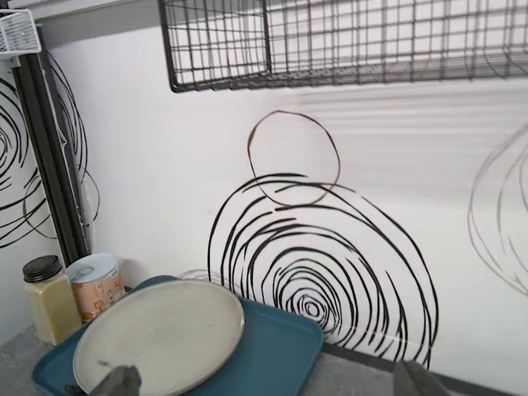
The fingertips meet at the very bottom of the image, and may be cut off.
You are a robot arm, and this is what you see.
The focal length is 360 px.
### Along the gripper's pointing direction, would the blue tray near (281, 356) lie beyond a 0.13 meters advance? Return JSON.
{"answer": true}

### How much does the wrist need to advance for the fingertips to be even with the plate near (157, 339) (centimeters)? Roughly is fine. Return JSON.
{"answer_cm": 26}

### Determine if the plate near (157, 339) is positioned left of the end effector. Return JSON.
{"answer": true}

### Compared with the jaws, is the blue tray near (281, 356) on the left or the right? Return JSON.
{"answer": "right"}

